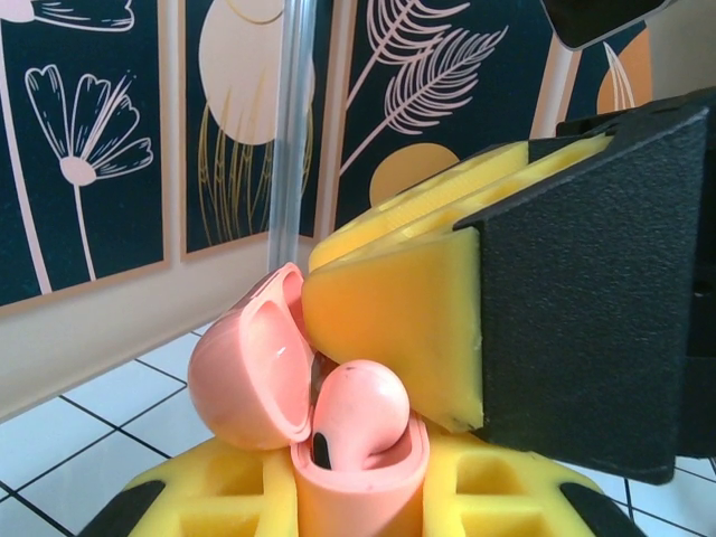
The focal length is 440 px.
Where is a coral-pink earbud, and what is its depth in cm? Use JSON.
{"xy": [360, 416], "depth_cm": 6.5}
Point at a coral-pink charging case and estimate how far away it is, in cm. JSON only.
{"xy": [356, 492], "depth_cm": 5.9}
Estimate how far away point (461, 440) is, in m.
0.07
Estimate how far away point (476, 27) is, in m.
0.65
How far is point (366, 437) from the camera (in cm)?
6.5
